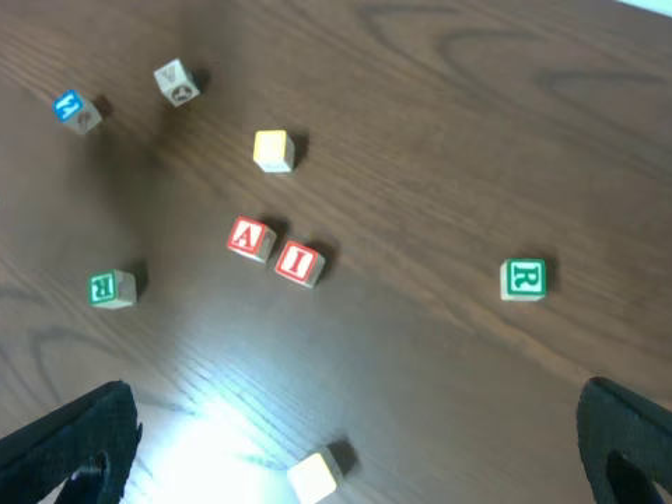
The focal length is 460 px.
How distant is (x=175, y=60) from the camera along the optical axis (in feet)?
1.555

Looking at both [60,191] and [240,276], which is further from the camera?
[60,191]

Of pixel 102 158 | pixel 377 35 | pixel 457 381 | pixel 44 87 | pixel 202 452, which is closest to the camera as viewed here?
pixel 457 381

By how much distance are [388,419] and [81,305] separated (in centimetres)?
32.6

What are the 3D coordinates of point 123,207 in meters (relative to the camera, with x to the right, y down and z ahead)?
(-0.223, -0.046, 0.483)

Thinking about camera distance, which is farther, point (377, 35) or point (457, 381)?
point (377, 35)

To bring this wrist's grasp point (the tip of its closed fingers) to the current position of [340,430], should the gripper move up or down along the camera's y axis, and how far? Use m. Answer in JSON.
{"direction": "down", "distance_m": 0.118}

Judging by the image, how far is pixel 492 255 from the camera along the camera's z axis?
39.5 cm

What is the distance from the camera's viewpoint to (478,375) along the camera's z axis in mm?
376

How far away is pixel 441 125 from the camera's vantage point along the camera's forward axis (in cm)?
43.1

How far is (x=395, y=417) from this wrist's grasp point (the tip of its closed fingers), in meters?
0.309

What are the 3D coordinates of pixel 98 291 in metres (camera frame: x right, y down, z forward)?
(-0.223, 0.038, 0.432)

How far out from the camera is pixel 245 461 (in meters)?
0.400

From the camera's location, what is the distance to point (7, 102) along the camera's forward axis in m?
0.551

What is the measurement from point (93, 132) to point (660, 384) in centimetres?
60.2

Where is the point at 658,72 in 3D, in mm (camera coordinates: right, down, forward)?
(294, -164, 400)

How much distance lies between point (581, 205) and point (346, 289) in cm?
22.0

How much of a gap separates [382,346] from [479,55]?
0.297m

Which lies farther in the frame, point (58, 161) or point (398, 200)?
point (58, 161)

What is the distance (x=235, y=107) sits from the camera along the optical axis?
1.586 feet

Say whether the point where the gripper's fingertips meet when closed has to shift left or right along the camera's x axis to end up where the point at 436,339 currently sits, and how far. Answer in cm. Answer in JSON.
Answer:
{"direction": "right", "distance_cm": 8.4}

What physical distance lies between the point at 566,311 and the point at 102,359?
431 millimetres

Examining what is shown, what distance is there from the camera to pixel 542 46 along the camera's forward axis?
0.428m

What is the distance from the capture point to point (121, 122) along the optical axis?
1.670 feet

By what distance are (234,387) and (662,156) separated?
0.431 m

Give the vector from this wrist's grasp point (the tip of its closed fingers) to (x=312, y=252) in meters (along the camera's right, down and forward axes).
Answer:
(-0.022, -0.034, 0.302)

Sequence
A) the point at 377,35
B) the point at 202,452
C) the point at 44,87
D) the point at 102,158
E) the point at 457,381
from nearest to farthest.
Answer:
1. the point at 457,381
2. the point at 202,452
3. the point at 377,35
4. the point at 102,158
5. the point at 44,87
